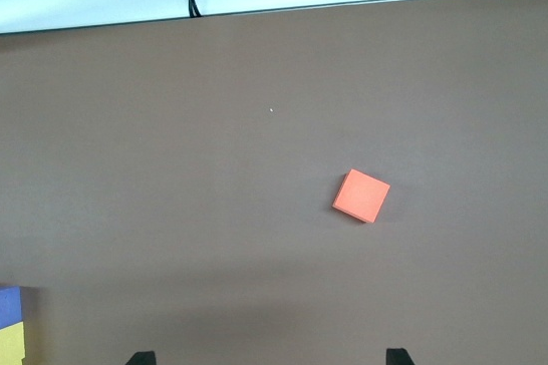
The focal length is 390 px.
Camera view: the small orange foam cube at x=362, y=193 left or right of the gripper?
right
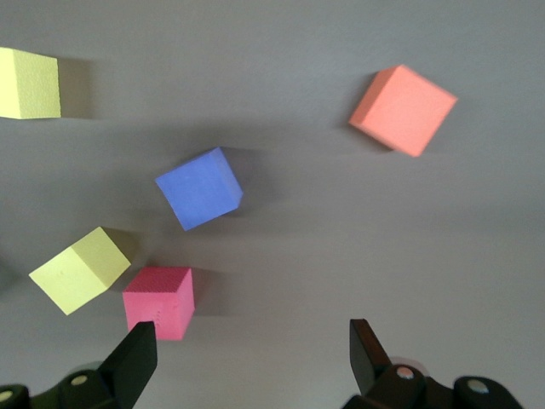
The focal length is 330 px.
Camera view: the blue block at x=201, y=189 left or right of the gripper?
left
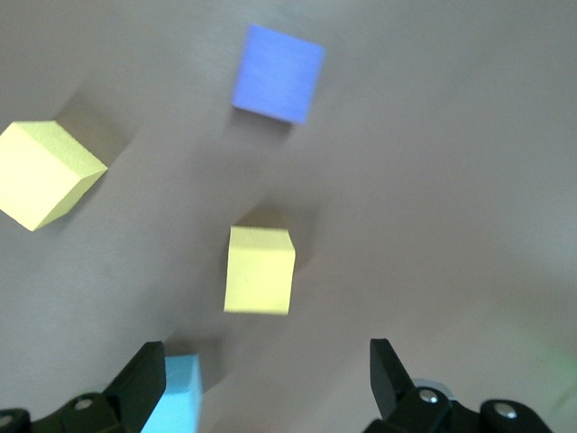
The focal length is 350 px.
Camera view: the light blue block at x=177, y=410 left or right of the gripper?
left
